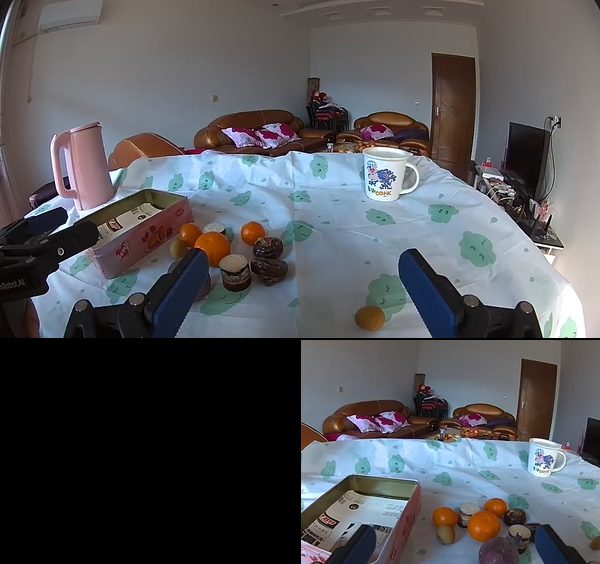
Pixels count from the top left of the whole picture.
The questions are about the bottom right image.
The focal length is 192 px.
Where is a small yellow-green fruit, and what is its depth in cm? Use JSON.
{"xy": [446, 534], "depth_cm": 24.9}
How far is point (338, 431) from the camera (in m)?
2.160
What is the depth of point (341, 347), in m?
2.102
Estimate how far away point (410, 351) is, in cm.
391.4
